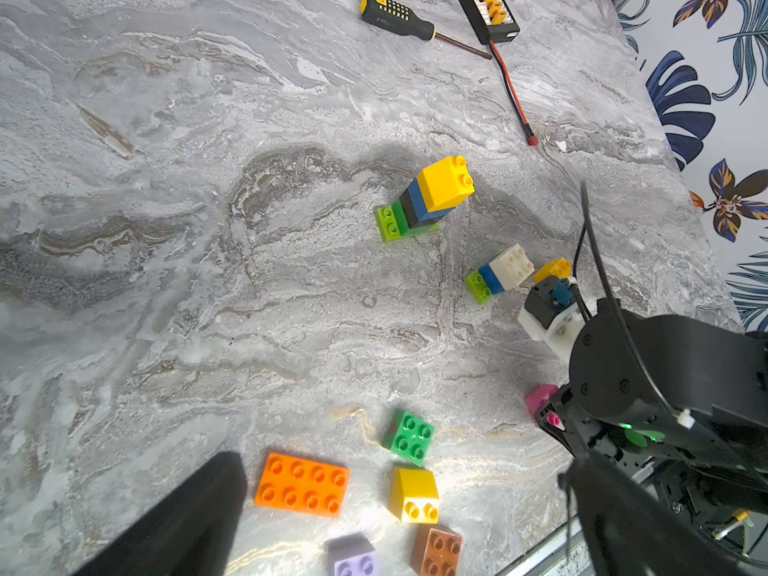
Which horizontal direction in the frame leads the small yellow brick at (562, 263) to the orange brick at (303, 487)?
left
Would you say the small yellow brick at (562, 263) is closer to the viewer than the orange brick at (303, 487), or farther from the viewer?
farther
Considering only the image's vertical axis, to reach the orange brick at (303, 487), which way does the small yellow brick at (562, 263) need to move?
down
